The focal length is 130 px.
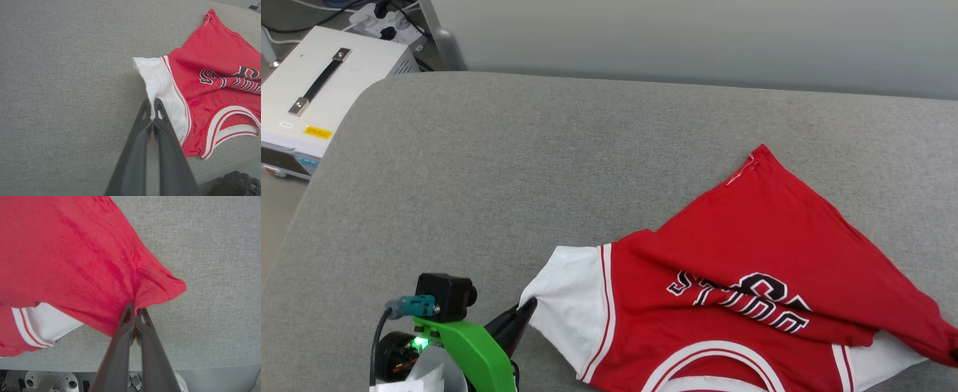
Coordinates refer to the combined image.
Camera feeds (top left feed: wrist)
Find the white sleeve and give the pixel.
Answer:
(161, 84)

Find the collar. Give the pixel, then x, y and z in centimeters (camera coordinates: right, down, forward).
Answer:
(232, 109), at (19.9, 2.3, 23.7)

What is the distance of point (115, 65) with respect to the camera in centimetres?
23.8

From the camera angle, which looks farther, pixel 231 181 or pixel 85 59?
pixel 231 181

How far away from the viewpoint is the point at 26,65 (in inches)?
8.60

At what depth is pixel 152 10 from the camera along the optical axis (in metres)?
0.309

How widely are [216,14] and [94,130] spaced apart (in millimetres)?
468

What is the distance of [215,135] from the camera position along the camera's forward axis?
0.713ft

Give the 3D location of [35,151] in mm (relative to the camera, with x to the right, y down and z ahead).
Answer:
(-126, 71, 189)

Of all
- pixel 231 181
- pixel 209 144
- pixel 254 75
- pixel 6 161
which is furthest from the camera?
pixel 231 181

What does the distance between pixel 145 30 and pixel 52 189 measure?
31.0 centimetres

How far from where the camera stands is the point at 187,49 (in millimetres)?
268

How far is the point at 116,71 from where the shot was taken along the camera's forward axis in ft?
0.770

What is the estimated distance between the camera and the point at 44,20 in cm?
25.2

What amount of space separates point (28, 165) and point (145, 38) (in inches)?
11.08

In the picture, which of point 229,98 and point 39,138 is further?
point 229,98

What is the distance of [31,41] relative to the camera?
233 millimetres

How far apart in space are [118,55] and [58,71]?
102 millimetres

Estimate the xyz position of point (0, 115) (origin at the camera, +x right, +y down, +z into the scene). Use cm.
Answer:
(-17.6, 2.3, 19.3)
